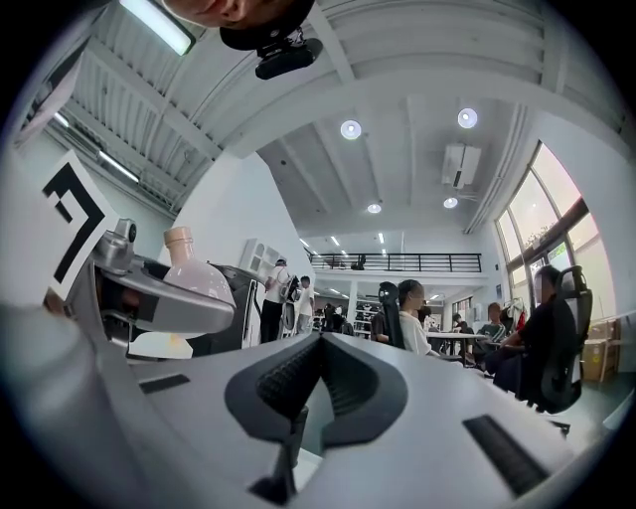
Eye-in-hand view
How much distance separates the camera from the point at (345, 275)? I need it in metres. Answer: 6.20
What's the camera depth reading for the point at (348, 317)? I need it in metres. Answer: 5.51
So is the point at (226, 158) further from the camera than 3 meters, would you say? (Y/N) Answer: N
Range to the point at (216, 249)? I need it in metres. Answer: 2.03
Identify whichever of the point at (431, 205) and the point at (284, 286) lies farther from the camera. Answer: point at (431, 205)
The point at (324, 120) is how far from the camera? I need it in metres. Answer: 3.58
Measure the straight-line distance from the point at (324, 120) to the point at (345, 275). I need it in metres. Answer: 5.64
